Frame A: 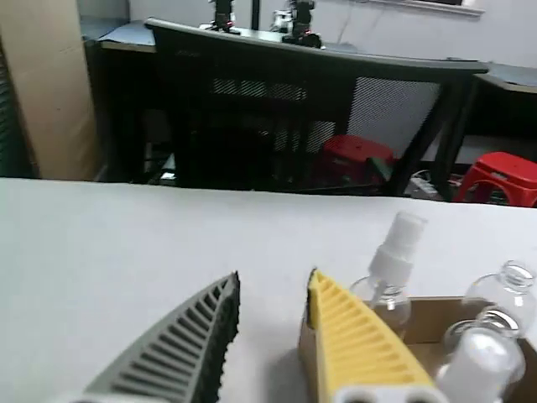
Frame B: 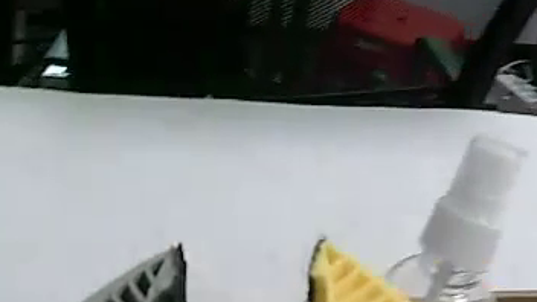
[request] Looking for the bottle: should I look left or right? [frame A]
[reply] right
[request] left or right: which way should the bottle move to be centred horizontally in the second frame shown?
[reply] left
